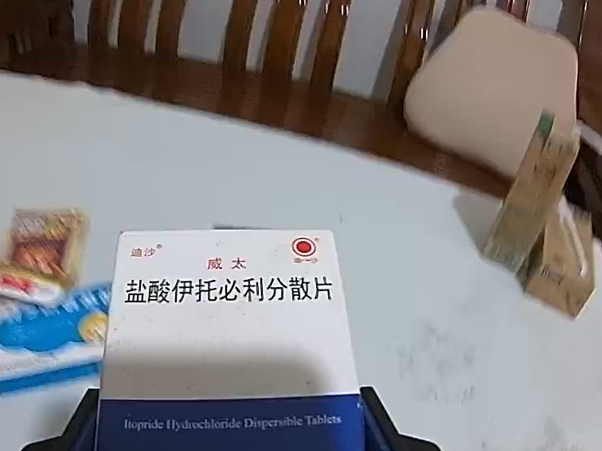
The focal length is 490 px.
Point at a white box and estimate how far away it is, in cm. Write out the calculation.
Pixel: (231, 437)
Edge pixels: (101, 388), (357, 388)
Size in the image = 357 - 101 = 256 px
Physical size ≈ 5.8 cm
Distance = focal length × physical size / size in the image = 490 × 5.8 / 256 = 11.1 cm
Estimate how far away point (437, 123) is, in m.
1.009
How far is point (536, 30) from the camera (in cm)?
89.7
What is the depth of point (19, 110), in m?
0.533
